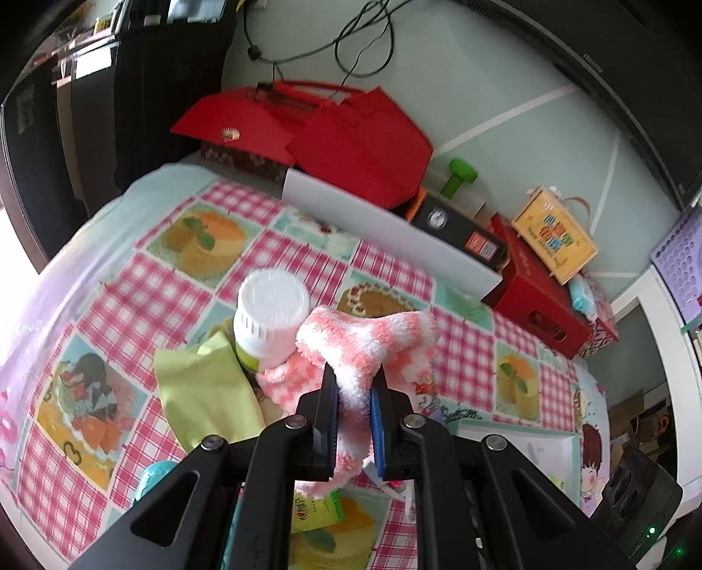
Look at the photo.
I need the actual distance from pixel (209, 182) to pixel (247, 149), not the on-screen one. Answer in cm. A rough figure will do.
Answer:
approximately 10 centimeters
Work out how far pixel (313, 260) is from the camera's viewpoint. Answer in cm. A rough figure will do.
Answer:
approximately 33 centimeters
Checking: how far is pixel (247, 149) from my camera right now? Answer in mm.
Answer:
approximately 391 millimeters
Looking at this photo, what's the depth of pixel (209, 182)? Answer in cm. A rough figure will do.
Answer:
approximately 35 centimeters
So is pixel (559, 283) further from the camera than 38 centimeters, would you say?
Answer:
yes
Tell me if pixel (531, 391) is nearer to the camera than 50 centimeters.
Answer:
yes
